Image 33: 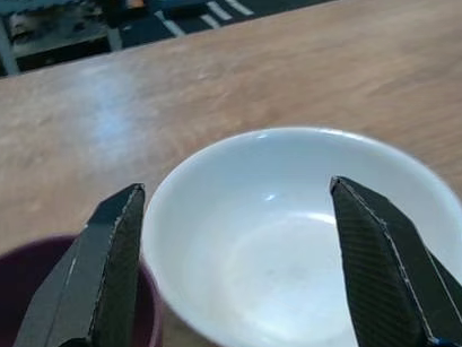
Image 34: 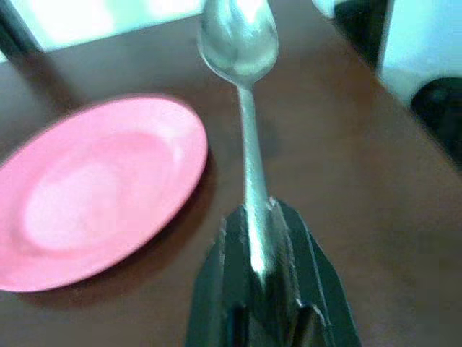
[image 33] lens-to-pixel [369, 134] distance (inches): 14
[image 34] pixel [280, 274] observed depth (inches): 3
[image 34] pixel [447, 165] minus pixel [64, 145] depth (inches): -4
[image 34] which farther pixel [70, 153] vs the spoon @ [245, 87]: pixel [70, 153]
